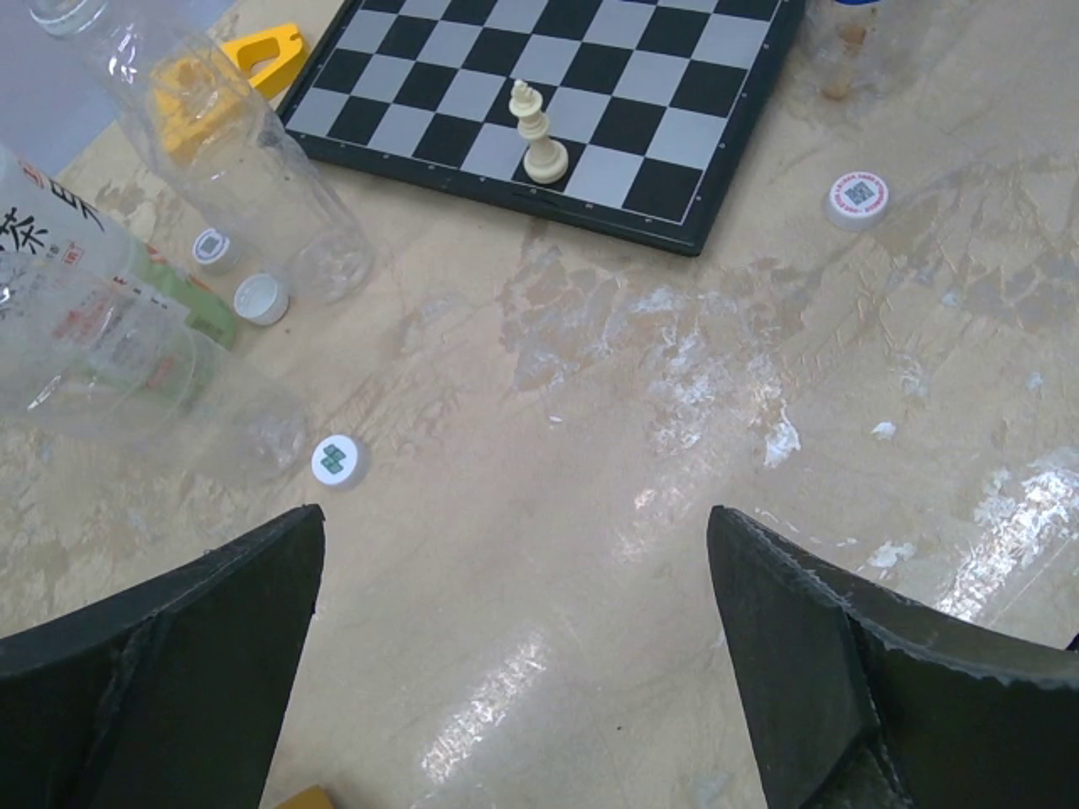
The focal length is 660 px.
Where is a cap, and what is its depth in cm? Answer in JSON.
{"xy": [339, 462], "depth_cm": 36.3}
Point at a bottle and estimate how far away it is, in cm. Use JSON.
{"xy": [204, 130], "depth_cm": 28.9}
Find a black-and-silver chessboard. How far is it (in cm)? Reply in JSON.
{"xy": [653, 85], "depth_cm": 38.2}
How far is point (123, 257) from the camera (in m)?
0.339
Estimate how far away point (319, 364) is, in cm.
40.0
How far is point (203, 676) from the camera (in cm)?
9.4
